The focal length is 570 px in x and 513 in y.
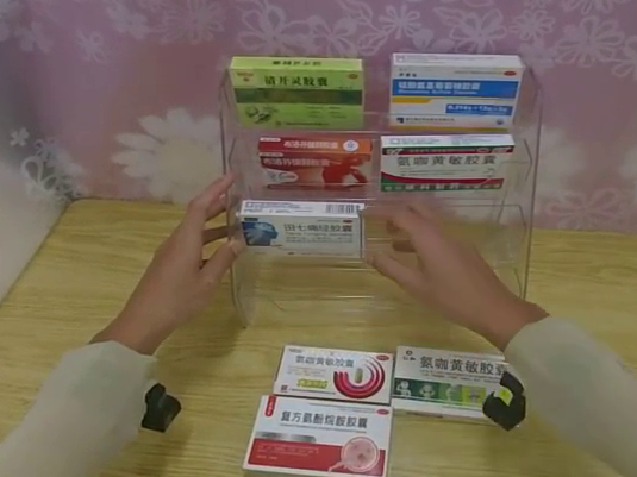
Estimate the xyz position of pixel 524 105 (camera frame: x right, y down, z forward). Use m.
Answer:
(0.208, -0.149, 0.548)

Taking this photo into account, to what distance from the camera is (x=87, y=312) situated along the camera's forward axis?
0.71 metres

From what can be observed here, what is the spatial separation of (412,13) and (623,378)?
1.261 ft

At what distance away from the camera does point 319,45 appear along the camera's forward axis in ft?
1.85

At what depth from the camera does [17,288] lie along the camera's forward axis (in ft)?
2.38

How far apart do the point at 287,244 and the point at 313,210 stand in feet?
0.18

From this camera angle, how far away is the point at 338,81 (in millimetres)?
539

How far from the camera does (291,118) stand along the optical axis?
0.58m

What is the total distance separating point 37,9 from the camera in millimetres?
583

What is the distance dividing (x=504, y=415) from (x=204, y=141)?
0.49m

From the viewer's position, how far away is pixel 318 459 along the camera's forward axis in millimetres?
542

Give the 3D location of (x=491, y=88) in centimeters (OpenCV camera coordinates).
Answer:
(16.7, -16.2, 52.8)

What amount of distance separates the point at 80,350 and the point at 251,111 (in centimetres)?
28.2

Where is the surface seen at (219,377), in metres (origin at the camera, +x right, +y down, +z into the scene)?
(-0.099, 0.158, 0.618)

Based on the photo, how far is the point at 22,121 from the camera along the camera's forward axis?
2.279 feet

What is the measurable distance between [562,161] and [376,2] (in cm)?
30.6

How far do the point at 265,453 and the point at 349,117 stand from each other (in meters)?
0.36

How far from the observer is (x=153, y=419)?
1.687ft

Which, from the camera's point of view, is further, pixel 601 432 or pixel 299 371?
pixel 299 371
